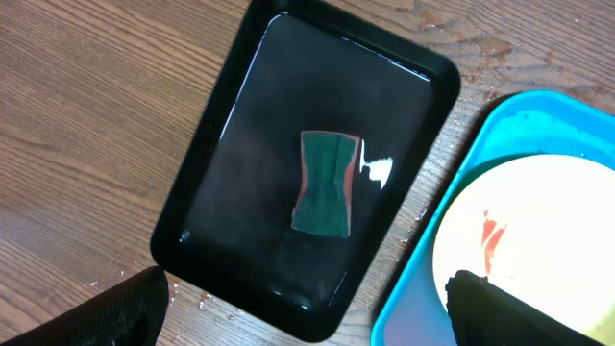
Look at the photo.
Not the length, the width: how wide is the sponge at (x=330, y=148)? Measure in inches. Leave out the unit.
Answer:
1.8
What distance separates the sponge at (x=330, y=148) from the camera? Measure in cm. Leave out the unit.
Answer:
26.9
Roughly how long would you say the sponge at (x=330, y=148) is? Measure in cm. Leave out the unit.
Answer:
9.0
